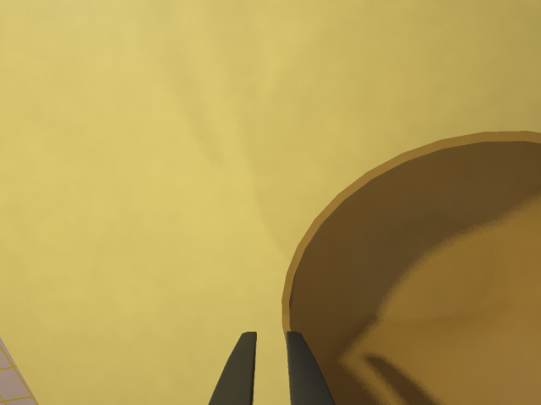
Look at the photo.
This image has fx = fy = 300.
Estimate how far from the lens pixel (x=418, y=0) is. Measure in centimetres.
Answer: 11.9 cm
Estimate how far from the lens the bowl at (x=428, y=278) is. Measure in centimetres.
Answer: 14.8 cm
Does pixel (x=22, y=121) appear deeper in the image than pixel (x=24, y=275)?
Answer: No
